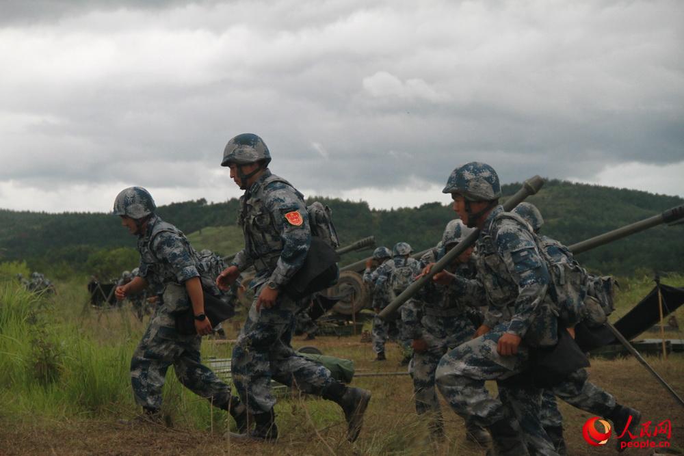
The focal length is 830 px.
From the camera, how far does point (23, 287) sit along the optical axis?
10.2 m

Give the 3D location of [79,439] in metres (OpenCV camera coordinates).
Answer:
(-1.74, 1.41, 5.50)

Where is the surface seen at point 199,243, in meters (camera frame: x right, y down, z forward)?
(-12.51, 1.32, 72.62)

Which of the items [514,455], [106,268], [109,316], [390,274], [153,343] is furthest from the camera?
[106,268]

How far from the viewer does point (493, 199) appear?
5.48 m

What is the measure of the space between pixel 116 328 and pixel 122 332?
1334 millimetres

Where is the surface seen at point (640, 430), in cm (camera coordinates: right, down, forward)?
(273, 185, 757)

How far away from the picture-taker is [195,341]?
6555mm

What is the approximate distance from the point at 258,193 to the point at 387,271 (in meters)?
9.95

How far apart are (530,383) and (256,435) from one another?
6.42ft

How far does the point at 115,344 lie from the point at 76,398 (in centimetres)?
164

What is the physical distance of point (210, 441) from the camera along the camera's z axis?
5.60 meters

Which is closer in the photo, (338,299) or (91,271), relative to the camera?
(338,299)

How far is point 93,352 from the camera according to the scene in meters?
7.39

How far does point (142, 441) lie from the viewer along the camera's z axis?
5527 mm

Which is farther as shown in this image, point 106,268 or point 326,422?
point 106,268

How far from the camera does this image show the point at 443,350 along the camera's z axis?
7711mm

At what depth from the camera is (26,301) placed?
9.58 meters

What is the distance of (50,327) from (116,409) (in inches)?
106

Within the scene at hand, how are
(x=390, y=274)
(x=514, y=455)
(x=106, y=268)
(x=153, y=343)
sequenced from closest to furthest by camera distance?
(x=514, y=455) < (x=153, y=343) < (x=390, y=274) < (x=106, y=268)

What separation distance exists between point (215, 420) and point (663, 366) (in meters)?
7.58

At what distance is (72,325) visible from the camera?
30.3ft

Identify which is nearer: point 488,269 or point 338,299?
point 488,269
